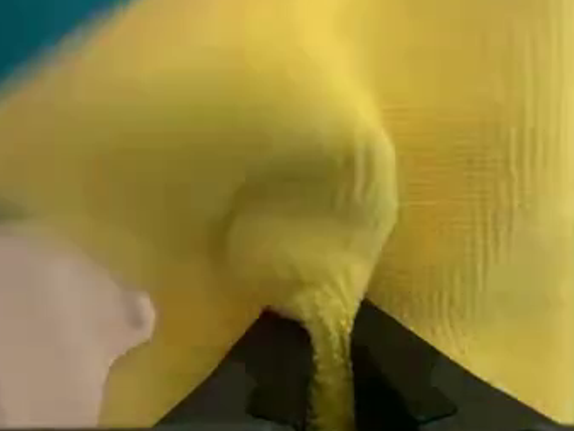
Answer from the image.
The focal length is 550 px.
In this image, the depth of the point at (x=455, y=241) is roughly 10.6 centimeters.
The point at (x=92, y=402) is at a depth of 26.7 centimeters.
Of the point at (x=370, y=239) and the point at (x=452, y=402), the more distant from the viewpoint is the point at (x=370, y=239).
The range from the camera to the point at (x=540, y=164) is 10.8 centimeters.
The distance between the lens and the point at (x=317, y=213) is 9.0 centimeters.
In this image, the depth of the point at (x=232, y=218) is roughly 9.7 centimeters.
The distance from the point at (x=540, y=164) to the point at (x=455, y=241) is 2.3 centimeters.
